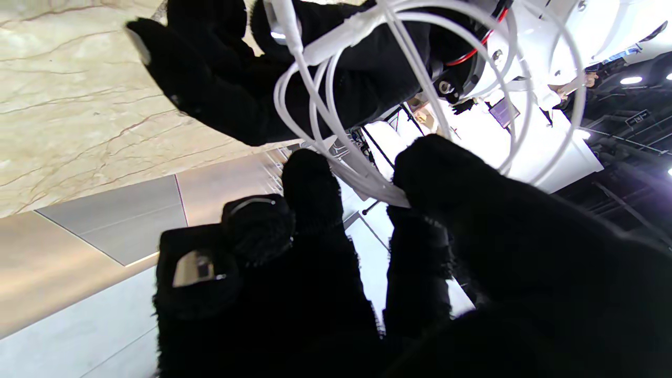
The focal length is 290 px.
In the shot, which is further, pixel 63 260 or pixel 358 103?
pixel 63 260

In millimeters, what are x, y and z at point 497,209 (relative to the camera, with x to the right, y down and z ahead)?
(37, 5, 65)

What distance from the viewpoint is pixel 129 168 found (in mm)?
423

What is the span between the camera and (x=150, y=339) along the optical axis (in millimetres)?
417

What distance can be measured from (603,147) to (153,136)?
5.454 meters

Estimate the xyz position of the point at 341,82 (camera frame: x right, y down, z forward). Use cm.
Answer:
(0.3, -5.5, 14.8)

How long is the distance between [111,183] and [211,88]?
16.83 inches

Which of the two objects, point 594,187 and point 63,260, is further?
point 594,187

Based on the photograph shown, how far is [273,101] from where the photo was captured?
4.94 inches

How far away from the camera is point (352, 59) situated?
0.468ft

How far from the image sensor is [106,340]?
0.380 metres

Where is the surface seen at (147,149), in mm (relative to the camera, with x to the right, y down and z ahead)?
(-270, -56, 409)

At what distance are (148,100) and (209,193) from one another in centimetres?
32.2

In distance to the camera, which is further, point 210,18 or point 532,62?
point 532,62

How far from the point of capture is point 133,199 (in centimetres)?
49.2

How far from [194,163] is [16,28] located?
0.358 metres

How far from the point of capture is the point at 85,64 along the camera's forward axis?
24.4 centimetres

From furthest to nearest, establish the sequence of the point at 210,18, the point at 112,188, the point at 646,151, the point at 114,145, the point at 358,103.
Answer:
the point at 646,151 → the point at 112,188 → the point at 114,145 → the point at 358,103 → the point at 210,18

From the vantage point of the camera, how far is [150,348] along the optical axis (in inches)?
16.15

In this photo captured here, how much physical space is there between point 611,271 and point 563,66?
0.230 meters

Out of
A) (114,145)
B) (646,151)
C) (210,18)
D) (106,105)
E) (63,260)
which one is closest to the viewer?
(210,18)

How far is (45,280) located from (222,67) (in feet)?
1.484

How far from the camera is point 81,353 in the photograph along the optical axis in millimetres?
357
